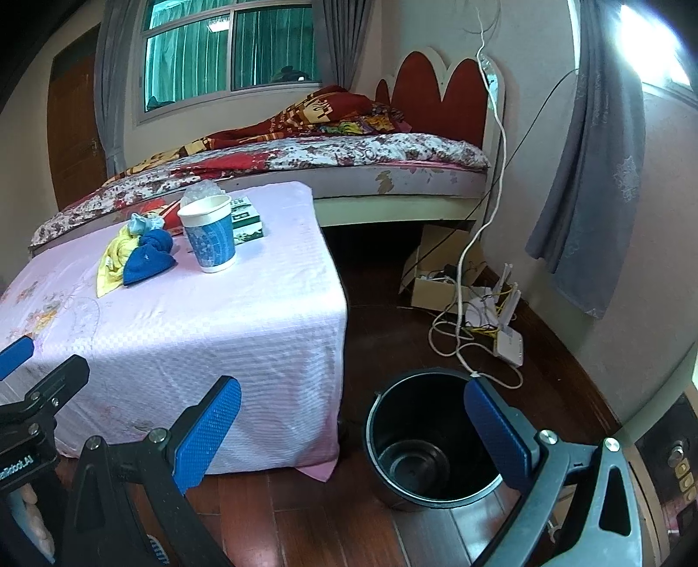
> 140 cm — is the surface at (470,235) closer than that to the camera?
Yes.
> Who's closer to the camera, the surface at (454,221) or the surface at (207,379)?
surface at (207,379)
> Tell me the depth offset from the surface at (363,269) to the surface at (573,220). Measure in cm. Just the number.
-68.2
